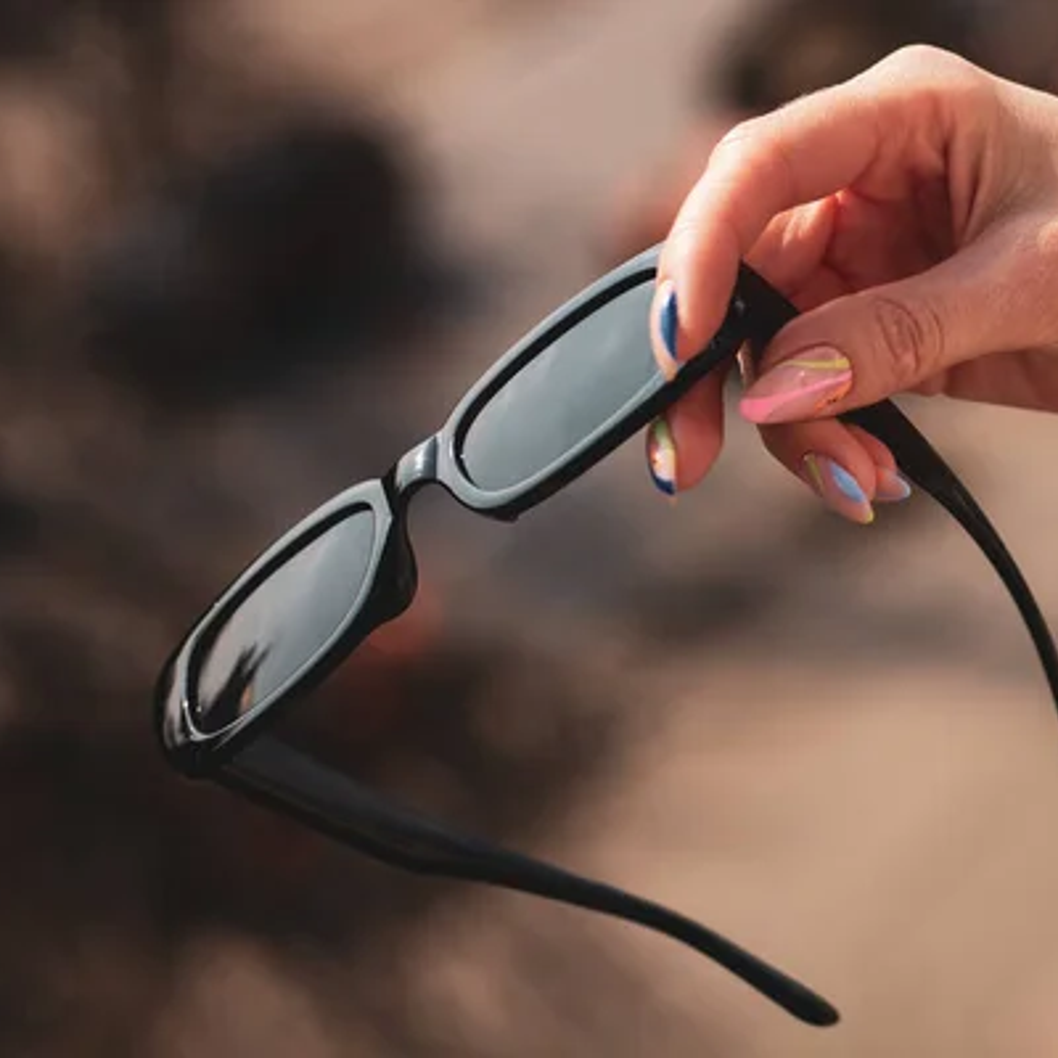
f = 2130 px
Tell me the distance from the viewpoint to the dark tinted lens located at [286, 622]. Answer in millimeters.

about 351 millimeters

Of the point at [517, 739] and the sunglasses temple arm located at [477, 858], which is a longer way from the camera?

the point at [517, 739]

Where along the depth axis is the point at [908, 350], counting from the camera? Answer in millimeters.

about 309 millimeters

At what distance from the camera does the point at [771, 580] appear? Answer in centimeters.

about 56.6 centimeters

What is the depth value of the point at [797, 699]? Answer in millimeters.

about 533 millimeters

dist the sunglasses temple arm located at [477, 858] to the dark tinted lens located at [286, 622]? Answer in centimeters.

about 6.7 centimeters

